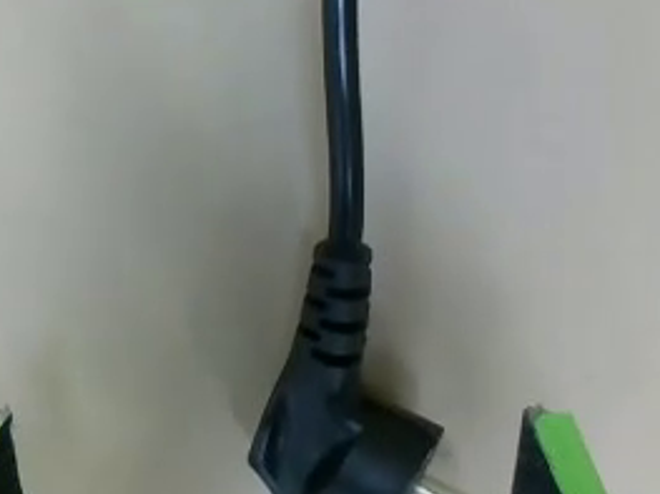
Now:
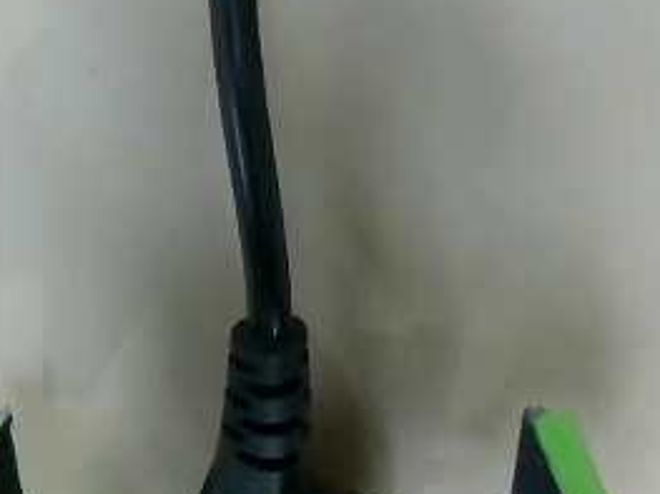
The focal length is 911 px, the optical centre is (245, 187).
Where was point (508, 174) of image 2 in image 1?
[514, 154]
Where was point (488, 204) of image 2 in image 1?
[498, 177]
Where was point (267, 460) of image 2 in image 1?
[335, 356]
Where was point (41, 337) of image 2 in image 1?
[129, 272]
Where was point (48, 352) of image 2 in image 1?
[134, 285]
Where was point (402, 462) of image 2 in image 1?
[423, 393]
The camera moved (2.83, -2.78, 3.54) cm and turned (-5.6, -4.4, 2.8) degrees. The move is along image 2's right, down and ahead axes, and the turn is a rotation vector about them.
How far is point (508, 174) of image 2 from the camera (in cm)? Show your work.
In image 1: (514, 154)
Lens distortion: too large to triangulate
Depth by eye ≈ 15.9 cm
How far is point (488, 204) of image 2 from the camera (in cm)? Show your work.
In image 1: (498, 177)
Lens distortion: small
Corrected for the turn = (498, 177) rotated by (5.6, 4.4, -2.8) degrees = (574, 72)
Shift in y = 72 - 204 = -132 px
Pixels from centre = 72 - 187 = -115 px
Depth = (focal length × move down - pixels from centre × move ahead) / shift = (911 × (-2.78) - (-115) × 3.54) / (-132) = (-2532.58 - (-407.1)) / (-132) = -2125.48 / (-132) = 16.1 cm
